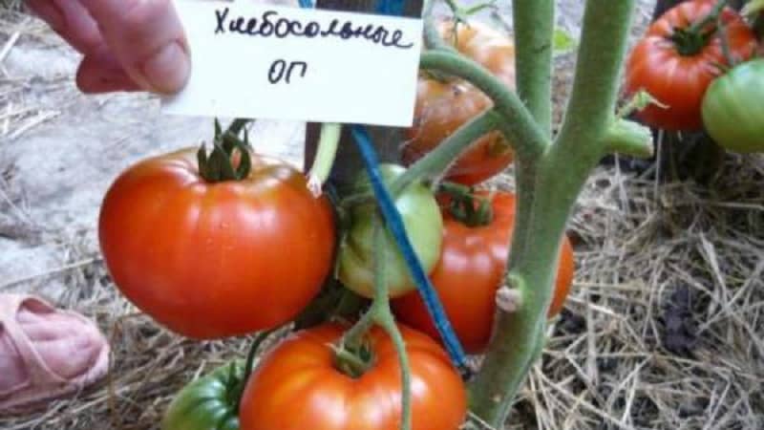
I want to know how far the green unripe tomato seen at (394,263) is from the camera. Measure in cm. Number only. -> 68.2
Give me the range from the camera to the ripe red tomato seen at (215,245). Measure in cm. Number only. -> 65.7
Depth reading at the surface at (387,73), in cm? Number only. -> 66.6
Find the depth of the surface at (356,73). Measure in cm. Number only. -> 66.4
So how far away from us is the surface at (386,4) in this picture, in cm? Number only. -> 67.4
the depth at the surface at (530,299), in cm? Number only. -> 71.8
